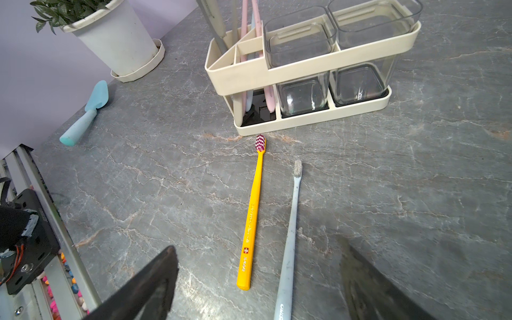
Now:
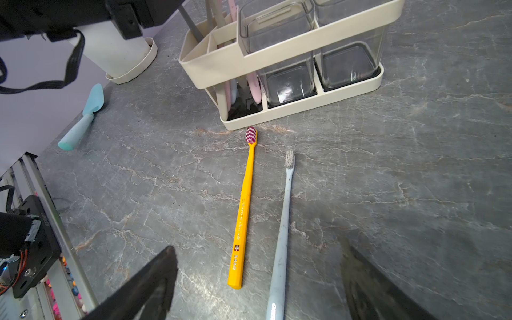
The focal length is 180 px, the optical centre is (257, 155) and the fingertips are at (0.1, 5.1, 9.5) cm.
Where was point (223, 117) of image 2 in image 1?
[237, 123]
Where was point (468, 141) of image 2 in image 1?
[460, 162]
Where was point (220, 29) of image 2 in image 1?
[246, 42]
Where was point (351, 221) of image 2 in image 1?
[354, 229]
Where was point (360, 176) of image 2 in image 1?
[363, 188]
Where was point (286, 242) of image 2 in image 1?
[293, 247]
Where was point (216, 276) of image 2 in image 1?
[224, 277]
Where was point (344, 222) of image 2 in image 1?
[348, 229]
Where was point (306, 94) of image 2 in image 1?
[318, 107]
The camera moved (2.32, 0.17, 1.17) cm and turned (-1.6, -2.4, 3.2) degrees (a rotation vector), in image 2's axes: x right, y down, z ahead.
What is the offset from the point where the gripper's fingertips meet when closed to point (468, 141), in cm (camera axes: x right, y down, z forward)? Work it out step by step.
Same point in image 1: (460, 162)
Lens distortion: small, but non-square pixels can throw off triangulation
Estimated depth ≈ 17.8 cm
Right of the camera ≈ 21.1 cm
Down from the camera ≈ -1.3 cm
Offset = (right, down, depth) − fingertips = (21.1, -1.3, 17.8) − (0.1, 5.1, 9.5) = (21.0, -6.4, 8.3) cm
Between the fingers? no
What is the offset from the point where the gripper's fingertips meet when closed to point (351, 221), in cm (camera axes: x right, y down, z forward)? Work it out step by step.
Same point in image 1: (354, 229)
Lens distortion: small
Without the rotation = (354, 229) rotated by (1.6, 2.4, -3.2) degrees = (367, 219)
Shift in x = 367 − 351 = 16 px
Pixels from centre = 367 − 257 = 110 px
Depth = (focal length × move right − pixels from centre × move ahead) / shift = (180 × 2.32 − 110 × 1.17) / 16 = (417.6 − 128.7) / 16 = 288.9 / 16 = 18.1 cm
Right of the camera ≈ 9.5 cm
Down from the camera ≈ 6.2 cm
Offset = (right, down, depth) − fingertips = (9.5, 6.2, 18.1) − (0.1, 5.1, 9.5) = (9.4, 1.1, 8.6) cm
Between the fingers? no
